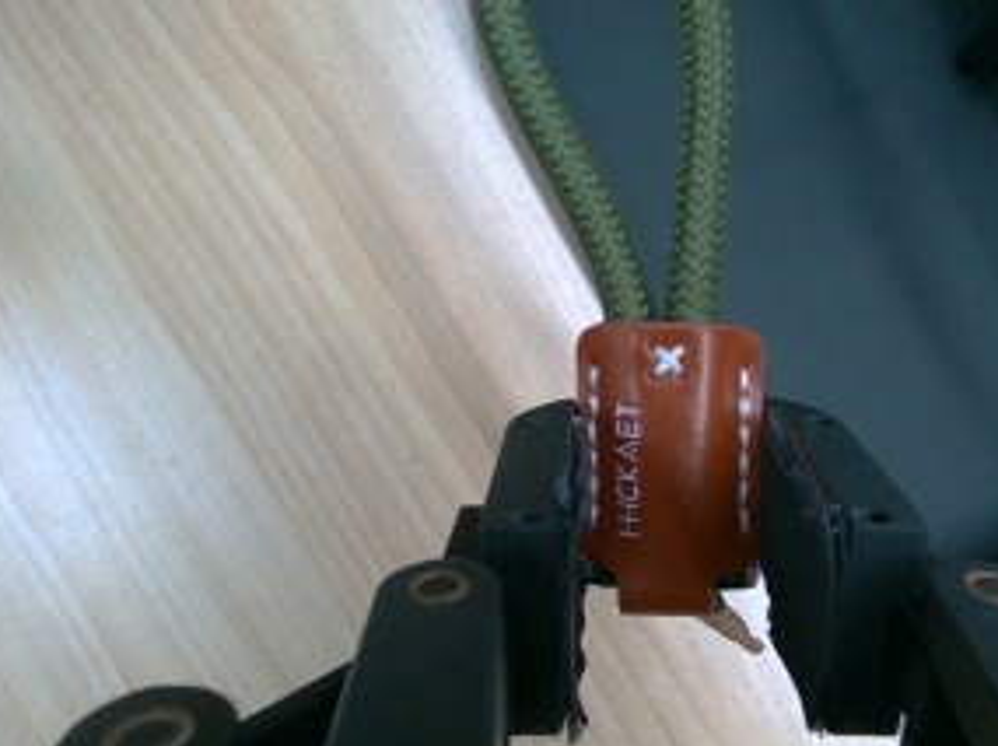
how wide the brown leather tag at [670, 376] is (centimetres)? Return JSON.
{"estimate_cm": 2.0}
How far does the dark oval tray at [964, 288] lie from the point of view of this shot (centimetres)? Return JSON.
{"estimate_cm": 25.0}
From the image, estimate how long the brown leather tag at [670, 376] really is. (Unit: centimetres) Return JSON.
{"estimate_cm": 3.5}
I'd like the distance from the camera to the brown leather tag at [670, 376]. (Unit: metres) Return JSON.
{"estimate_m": 0.091}
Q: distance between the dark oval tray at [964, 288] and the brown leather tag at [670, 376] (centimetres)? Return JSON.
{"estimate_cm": 19.7}
